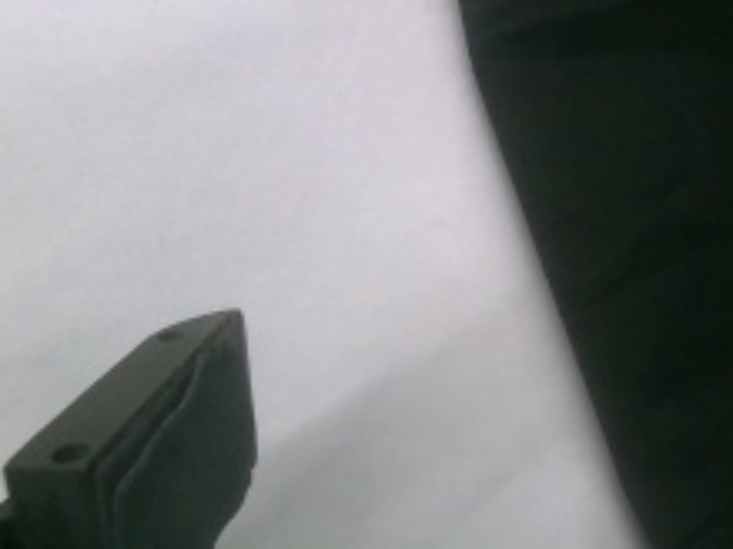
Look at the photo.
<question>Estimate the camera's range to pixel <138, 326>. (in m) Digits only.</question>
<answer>0.140</answer>
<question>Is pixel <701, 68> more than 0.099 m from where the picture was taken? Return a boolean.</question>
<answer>True</answer>
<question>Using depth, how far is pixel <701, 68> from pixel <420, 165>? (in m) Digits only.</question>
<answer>0.078</answer>
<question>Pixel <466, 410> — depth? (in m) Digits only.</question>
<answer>0.137</answer>
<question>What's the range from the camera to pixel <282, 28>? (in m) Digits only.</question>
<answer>0.175</answer>
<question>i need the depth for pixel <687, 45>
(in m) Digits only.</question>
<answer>0.178</answer>
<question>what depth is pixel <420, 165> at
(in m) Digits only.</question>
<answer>0.161</answer>
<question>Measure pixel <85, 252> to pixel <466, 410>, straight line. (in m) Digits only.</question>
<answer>0.079</answer>
